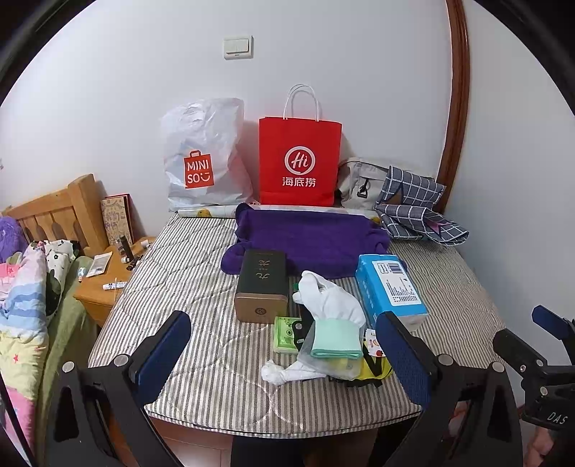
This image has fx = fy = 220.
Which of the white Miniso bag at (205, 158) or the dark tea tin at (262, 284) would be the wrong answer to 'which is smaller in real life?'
the white Miniso bag
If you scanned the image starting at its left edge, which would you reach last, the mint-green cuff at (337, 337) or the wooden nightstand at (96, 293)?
the mint-green cuff
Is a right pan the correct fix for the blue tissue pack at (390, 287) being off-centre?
yes
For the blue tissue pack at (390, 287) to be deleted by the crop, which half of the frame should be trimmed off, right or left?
right
